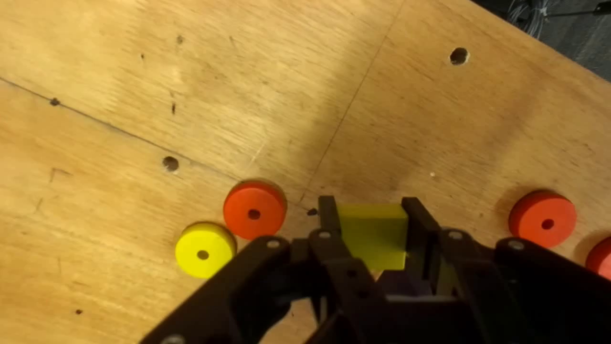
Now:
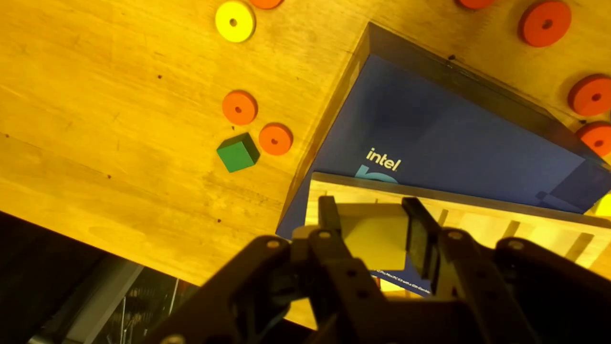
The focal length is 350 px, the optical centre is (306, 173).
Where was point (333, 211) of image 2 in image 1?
on the gripper
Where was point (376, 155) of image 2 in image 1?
out of view
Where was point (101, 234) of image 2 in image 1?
out of view
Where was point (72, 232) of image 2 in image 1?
out of view
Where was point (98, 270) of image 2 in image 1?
out of view
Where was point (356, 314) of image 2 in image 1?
on the gripper
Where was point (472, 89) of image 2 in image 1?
out of view
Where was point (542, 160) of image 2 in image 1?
out of view
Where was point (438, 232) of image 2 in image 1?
on the gripper
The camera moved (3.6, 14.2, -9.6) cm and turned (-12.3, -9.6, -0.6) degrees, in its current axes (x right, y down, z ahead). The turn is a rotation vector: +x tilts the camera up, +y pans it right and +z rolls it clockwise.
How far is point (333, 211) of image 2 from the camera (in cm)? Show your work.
Same point in image 1: it moves with the camera, so can't triangulate
Depth ≈ 14.9 cm
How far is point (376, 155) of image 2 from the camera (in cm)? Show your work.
Same point in image 1: out of view, so can't triangulate
Depth ≈ 24.9 cm
